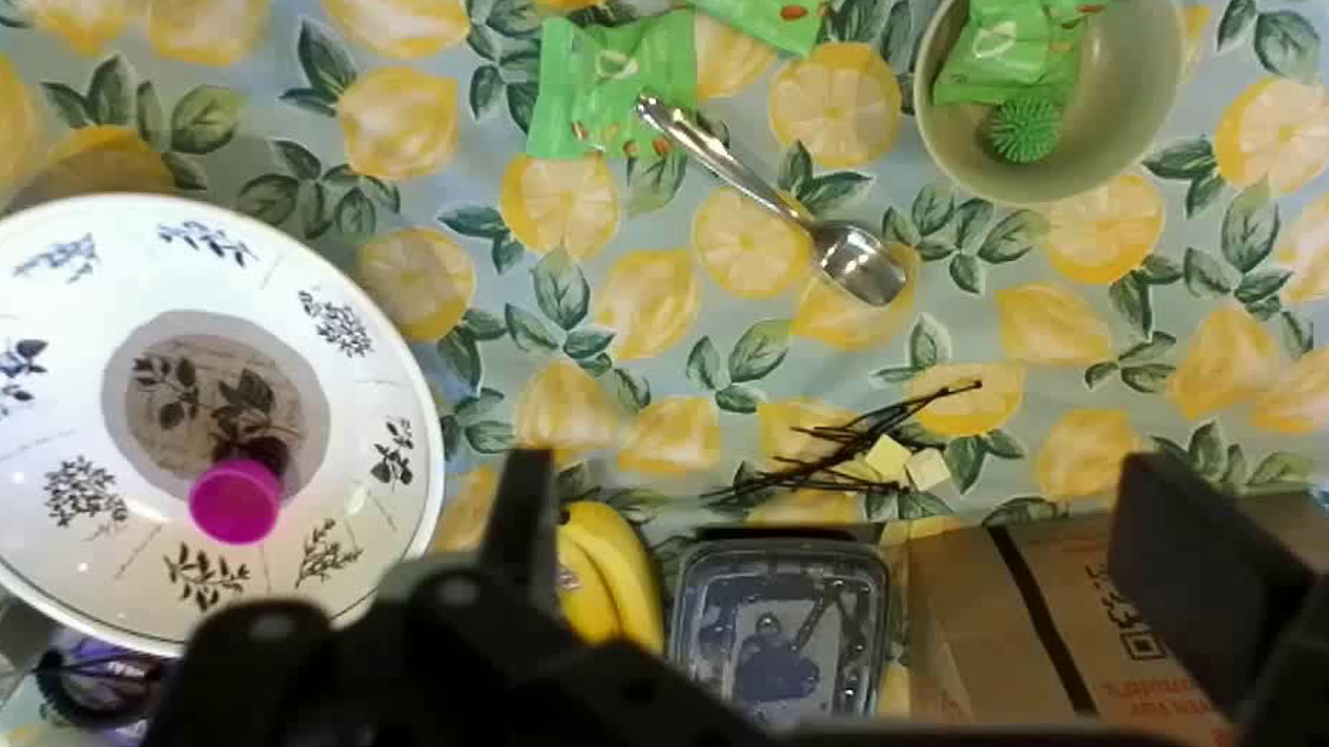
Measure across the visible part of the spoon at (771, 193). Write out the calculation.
Real size ≈ 20.0 cm
Edge pixels: (649, 95), (897, 294)
Apparent size = √((897 − 649)² + (294 − 95)²) = 318 px
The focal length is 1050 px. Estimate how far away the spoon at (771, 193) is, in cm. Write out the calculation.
Depth = focal length × real size / apparent size = 1050 × 20.0 / 318 = 66.0 cm
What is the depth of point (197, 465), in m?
0.72
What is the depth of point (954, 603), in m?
0.70
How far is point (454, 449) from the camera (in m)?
0.71
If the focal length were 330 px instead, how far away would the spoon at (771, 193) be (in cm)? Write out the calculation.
Depth = focal length × real size / apparent size = 330 × 20.0 / 318 = 20.8 cm
